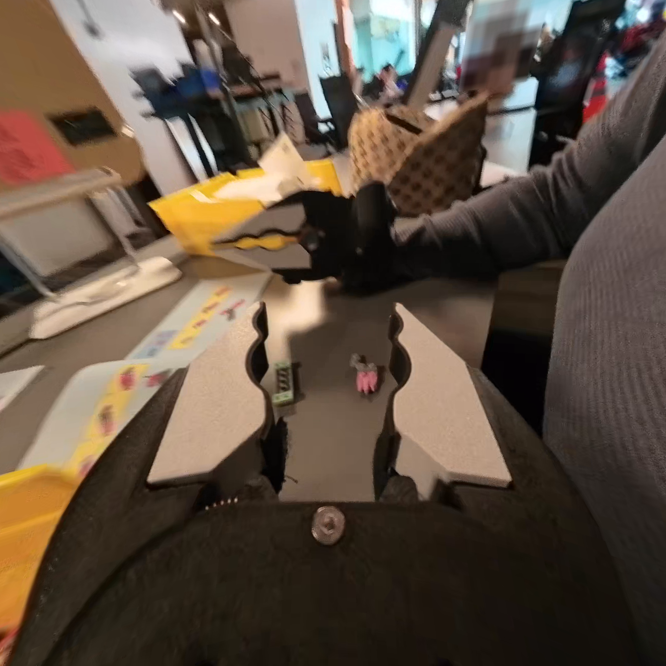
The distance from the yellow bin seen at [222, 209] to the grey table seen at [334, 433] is 0.39 metres.
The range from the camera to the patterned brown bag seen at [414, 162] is 0.50 metres.
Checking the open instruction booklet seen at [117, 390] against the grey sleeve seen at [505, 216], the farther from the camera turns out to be the grey sleeve.
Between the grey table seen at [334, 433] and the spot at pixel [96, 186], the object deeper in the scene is the spot at pixel [96, 186].
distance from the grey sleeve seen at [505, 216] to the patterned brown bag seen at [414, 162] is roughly 0.28 metres
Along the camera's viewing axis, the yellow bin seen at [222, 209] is 0.44 metres out.
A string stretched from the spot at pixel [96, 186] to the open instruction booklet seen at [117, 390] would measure 0.36 metres.
